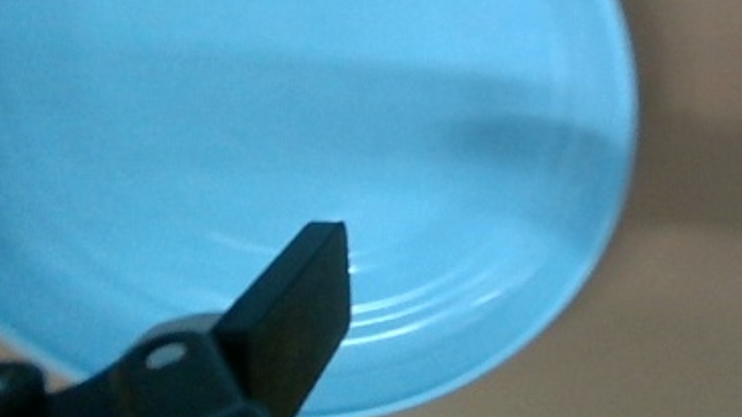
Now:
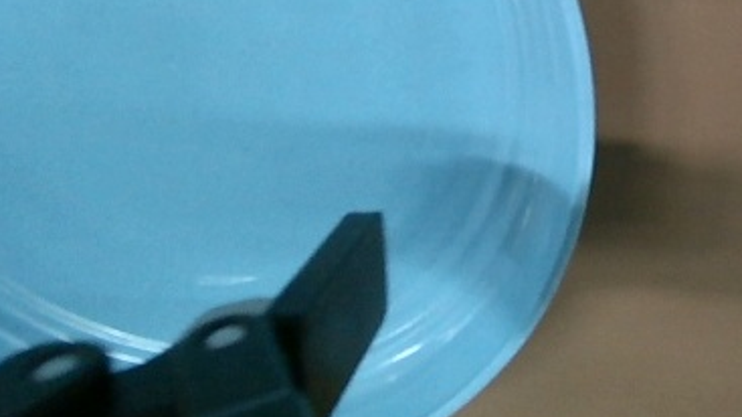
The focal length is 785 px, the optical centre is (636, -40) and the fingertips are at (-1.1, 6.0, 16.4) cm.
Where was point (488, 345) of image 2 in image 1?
[554, 278]
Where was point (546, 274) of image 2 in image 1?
[603, 217]
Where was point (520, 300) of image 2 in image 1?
[581, 241]
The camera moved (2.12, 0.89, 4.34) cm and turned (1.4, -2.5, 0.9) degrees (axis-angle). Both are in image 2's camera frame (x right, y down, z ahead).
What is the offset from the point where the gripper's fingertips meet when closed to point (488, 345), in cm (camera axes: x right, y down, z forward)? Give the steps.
Same point in image 1: (554, 278)
Lens distortion: small
With the camera's turn undone = (554, 278) rotated by (-1.4, 2.5, -0.9) degrees = (593, 300)
Disparity in x = 593 - 488 = 105 px
Pixels from centre = 593 - 636 = -43 px
Depth = (focal length * move right - pixels from centre * move ahead) / disparity = (785 * 2.12 - (-43) * 4.34) / 105 = (1664.2 - (-186.62)) / 105 = 1850.82 / 105 = 17.6 cm
Right of the camera = (x - centre x) * depth / focal length = (488 - 636) * 17.6 / 785 = -3.3 cm
Down from the camera = (y - centre y) * depth / focal length = (345 - (-40)) * 17.6 / 785 = 8.6 cm
Offset = (right, down, depth) - fingertips = (-3.3, 8.6, 17.6) - (-1.1, 6.0, 16.4) = (-2.2, 2.6, 1.2) cm
If I closed now, would that point be between the fingertips? no
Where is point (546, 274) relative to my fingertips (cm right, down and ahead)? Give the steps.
Same point in image 1: (603, 217)
Lens distortion: small
With the camera's turn undone = (603, 217) rotated by (-1.4, 2.5, -0.9) degrees = (641, 238)
Disparity in x = 641 - 546 = 95 px
Pixels from centre = 641 - 636 = 5 px
Depth = (focal length * move right - pixels from centre * move ahead) / disparity = (785 * 2.12 - 5 * 4.34) / 95 = (1664.2 - 21.7) / 95 = 1642.5 / 95 = 17.3 cm
Right of the camera = (x - centre x) * depth / focal length = (546 - 636) * 17.3 / 785 = -2.0 cm
Down from the camera = (y - centre y) * depth / focal length = (274 - (-40)) * 17.3 / 785 = 6.9 cm
Offset = (right, down, depth) - fingertips = (-2.0, 6.9, 17.3) - (-1.1, 6.0, 16.4) = (-0.9, 0.9, 0.9) cm
If I closed now, would that point be between the fingertips? maybe
